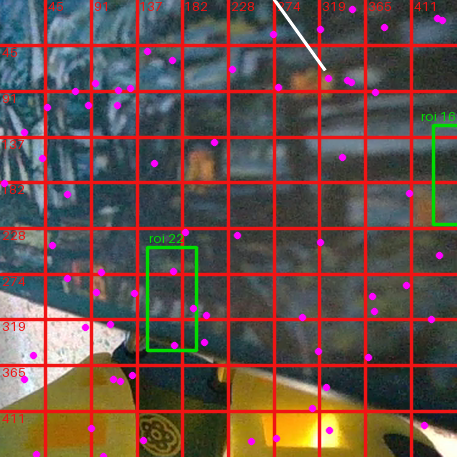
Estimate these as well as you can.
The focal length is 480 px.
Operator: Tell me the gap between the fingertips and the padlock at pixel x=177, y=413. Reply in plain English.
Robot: About 9mm straight-line.
